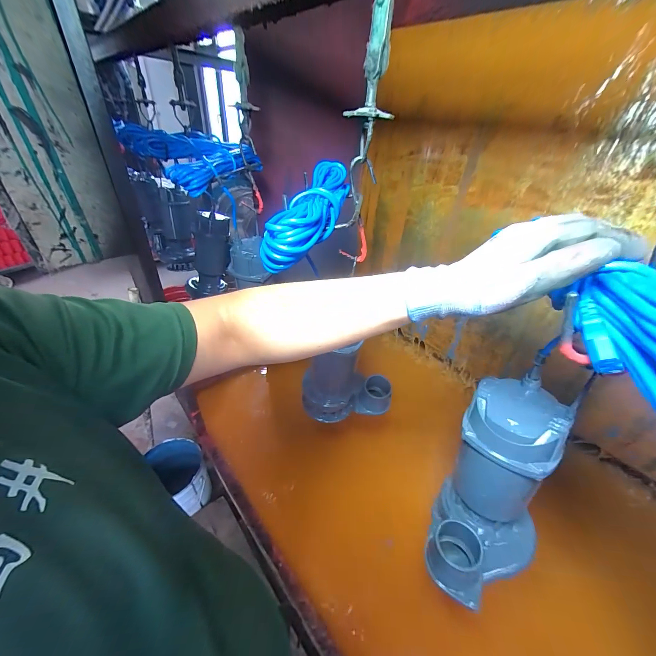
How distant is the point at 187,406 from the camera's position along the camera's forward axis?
3.915ft

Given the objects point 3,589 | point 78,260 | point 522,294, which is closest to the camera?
point 3,589

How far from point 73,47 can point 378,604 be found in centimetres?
160.3

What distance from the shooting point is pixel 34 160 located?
566mm

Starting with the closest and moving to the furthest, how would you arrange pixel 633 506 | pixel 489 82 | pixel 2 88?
1. pixel 2 88
2. pixel 489 82
3. pixel 633 506

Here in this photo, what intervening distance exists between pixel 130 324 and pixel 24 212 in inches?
23.74

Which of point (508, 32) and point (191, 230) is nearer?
point (508, 32)

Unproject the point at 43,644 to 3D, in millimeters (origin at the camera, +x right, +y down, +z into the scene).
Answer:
(-154, 171, 154)

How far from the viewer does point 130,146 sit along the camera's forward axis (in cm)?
85.4

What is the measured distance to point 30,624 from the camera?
0.501 ft

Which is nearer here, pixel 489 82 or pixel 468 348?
pixel 489 82

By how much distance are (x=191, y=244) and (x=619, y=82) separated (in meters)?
1.594

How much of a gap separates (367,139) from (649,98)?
0.824 m

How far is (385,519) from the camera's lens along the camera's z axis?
1094 mm

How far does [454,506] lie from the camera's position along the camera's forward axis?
0.575 metres

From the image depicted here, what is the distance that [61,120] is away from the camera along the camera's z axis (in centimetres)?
57.3

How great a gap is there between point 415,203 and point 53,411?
1.306 meters

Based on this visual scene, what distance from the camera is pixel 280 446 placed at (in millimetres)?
1309

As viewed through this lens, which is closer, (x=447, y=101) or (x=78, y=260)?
(x=78, y=260)

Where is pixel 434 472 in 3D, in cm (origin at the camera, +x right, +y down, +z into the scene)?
(42.9, 58.4, 114.9)

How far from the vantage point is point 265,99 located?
1.097 metres

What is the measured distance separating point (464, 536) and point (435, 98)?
129.0 centimetres

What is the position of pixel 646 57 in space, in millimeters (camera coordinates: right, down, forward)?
(775, -658, 694)
